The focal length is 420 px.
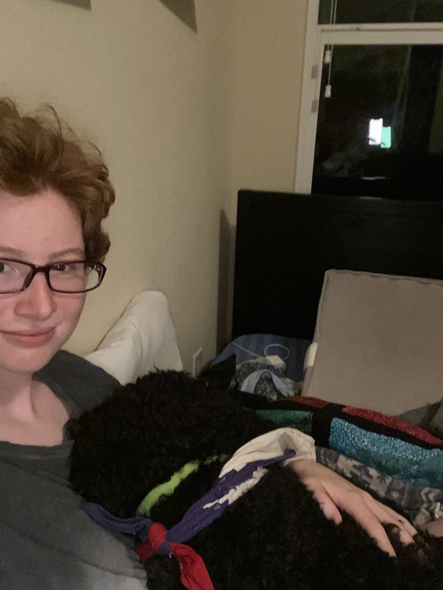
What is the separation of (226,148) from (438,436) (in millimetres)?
1497

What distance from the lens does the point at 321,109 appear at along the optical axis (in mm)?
1998

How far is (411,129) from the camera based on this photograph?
192 centimetres

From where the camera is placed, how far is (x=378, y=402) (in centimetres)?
151

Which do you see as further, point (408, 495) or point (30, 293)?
point (408, 495)

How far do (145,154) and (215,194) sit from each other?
0.77 meters

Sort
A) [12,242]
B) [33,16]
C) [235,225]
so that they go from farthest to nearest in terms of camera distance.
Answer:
[235,225] > [33,16] > [12,242]

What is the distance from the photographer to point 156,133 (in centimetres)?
124

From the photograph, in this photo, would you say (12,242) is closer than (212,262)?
Yes

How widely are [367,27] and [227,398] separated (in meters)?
1.81

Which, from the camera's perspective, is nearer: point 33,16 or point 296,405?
point 33,16

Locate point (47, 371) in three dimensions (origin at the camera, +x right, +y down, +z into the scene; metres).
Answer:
(-0.34, 0.15, 0.83)

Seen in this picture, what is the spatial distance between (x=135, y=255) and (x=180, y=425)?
0.61 meters

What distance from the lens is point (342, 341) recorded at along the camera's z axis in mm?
1646

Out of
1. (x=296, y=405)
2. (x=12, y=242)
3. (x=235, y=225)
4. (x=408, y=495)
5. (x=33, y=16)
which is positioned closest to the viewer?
(x=12, y=242)

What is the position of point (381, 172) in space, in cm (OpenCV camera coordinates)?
(77, -58, 200)

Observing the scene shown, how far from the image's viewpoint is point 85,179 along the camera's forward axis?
0.68 metres

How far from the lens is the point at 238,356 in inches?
80.3

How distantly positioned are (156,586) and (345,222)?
161 centimetres

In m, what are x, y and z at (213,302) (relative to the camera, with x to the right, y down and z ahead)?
(-0.04, 0.04, 2.13)

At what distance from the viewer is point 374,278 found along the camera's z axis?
5.69 ft

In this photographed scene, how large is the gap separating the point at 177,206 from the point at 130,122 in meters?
0.43

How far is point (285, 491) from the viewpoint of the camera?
0.68 metres
